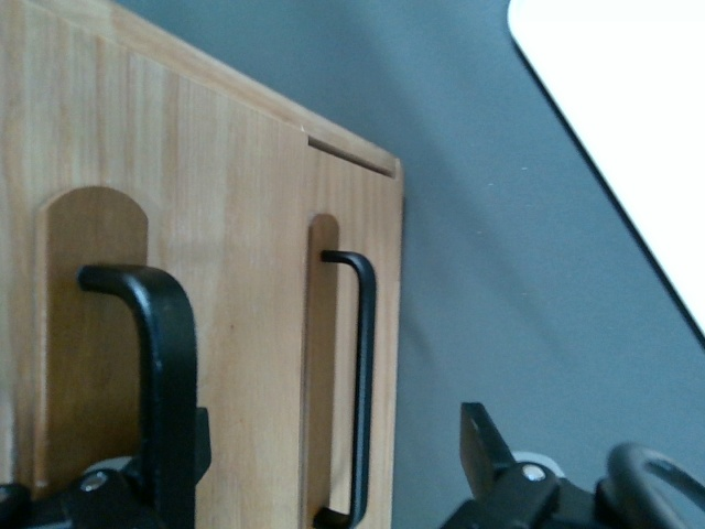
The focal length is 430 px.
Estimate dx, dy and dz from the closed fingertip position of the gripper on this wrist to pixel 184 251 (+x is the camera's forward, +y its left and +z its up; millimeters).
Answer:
(6, 56, 58)

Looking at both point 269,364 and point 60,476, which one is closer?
point 60,476

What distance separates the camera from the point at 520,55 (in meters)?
0.323

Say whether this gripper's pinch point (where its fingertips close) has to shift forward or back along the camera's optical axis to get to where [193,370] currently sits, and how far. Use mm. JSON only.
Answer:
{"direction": "back", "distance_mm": 42}

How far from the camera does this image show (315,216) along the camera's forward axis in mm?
244

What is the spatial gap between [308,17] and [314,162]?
253 mm

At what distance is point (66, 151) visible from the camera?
12.0cm

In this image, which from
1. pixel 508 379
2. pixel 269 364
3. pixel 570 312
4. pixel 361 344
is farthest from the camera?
pixel 508 379

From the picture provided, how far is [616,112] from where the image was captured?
293 millimetres

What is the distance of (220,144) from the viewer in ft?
0.575

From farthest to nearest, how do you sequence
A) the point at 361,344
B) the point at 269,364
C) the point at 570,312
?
the point at 570,312 → the point at 361,344 → the point at 269,364

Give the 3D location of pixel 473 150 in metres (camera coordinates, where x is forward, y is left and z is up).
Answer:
(0.344, -0.094, 0.093)

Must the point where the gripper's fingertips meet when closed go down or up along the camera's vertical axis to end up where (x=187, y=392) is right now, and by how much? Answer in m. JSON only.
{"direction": "up", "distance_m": 0.020}

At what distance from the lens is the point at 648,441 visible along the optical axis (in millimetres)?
294

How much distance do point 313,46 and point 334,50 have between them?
0.025 m

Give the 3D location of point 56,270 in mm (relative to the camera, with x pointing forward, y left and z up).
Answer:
(116, 83, -2)

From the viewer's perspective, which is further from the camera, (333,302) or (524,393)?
(524,393)

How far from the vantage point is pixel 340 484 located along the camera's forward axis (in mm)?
283

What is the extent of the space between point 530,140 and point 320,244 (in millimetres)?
191

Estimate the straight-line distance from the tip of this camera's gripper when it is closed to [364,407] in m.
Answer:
0.098

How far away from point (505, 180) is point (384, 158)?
96 mm

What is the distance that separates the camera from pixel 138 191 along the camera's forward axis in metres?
0.141

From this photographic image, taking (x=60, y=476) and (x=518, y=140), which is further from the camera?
(x=518, y=140)

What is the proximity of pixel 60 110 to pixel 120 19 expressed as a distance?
0.136ft

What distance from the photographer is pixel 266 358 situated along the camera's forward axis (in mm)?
210

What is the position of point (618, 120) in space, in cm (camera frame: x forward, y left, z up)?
(29.2, -18.1, 10.0)

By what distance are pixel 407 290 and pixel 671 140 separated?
0.219 m
